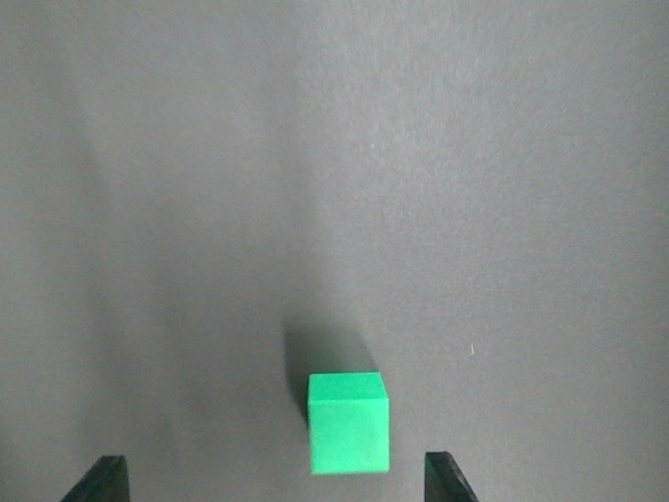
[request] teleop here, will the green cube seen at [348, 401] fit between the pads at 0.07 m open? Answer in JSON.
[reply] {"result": true}
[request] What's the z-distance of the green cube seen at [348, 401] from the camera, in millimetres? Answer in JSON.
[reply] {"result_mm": 219}
